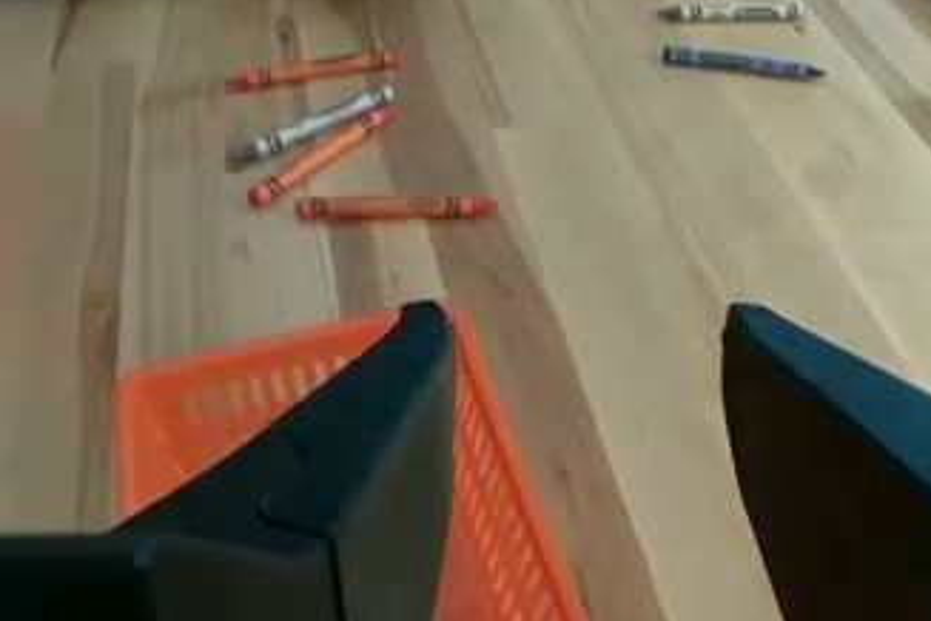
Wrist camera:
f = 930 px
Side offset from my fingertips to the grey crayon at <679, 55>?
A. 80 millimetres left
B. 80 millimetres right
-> B.
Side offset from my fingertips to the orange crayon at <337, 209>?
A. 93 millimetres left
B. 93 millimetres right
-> A.
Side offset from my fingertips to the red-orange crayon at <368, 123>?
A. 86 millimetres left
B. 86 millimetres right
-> A.
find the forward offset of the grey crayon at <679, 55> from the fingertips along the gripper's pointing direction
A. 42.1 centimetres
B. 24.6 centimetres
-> A.
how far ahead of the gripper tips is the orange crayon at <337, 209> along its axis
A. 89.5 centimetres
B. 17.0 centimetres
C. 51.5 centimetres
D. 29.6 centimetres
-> D.
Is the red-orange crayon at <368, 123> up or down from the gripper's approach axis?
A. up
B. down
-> B.
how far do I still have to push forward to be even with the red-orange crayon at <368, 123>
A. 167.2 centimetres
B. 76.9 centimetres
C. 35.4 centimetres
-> C.
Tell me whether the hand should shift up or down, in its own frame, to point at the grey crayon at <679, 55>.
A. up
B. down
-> B.
